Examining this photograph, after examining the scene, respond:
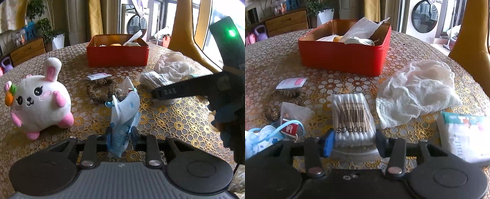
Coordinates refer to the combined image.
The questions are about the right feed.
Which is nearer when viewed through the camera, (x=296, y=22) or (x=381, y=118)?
(x=381, y=118)

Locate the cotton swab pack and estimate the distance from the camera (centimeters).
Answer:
(352, 116), 13.8 centimeters

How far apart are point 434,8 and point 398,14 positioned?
62.4cm

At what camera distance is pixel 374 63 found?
0.767 feet

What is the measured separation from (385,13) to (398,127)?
143.2 cm

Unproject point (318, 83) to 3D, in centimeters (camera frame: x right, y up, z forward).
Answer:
(-9.0, 3.0, 23.6)

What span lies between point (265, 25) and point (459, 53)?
1.78 metres

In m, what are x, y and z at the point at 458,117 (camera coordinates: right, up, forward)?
(0.133, -0.026, 0.166)

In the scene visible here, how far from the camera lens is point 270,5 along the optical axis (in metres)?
1.07

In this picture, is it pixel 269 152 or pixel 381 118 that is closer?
pixel 269 152

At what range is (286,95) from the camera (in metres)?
0.21

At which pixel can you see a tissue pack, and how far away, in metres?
(468, 136), 0.143 metres

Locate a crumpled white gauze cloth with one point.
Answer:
[417, 92]

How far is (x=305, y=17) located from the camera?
1195 mm

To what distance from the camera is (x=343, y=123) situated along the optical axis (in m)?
0.13

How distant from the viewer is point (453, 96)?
188 millimetres

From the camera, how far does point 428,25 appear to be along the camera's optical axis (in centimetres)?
148.2

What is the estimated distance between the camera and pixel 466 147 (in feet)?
0.43

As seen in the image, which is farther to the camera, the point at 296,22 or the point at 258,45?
the point at 296,22

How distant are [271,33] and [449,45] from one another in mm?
2567
